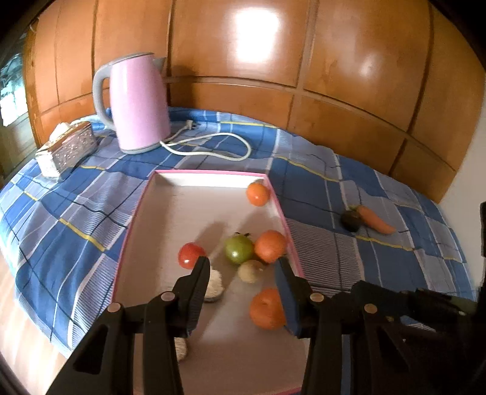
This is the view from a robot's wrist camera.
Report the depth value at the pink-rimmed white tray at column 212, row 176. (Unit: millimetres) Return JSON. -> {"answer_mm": 290}
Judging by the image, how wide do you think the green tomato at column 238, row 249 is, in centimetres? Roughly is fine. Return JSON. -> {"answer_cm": 3}
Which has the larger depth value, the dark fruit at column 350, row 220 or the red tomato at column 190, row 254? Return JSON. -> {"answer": "dark fruit"}
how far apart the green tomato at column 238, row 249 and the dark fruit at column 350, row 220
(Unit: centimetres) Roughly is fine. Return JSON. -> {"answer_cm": 20}
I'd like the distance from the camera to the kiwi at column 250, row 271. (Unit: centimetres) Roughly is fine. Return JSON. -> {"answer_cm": 18}
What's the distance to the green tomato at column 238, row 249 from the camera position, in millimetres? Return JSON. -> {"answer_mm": 194}
